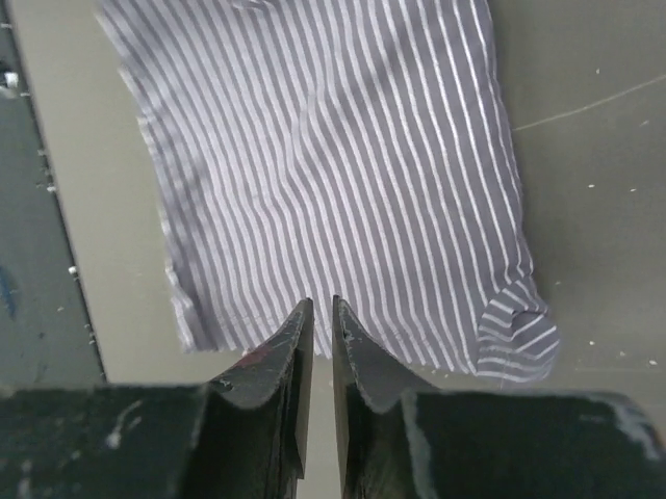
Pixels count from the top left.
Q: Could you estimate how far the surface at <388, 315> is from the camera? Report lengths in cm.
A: The camera is 21.8 cm from the surface at <388, 315>.
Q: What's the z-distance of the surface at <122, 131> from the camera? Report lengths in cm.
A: The camera is 23.1 cm from the surface at <122, 131>.
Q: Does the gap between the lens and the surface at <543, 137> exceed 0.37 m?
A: no
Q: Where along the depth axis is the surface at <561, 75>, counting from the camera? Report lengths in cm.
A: Depth: 17.1 cm.
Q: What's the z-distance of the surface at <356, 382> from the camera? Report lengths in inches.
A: It's roughly 3.0 in from the lens.
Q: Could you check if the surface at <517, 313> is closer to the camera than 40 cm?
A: yes
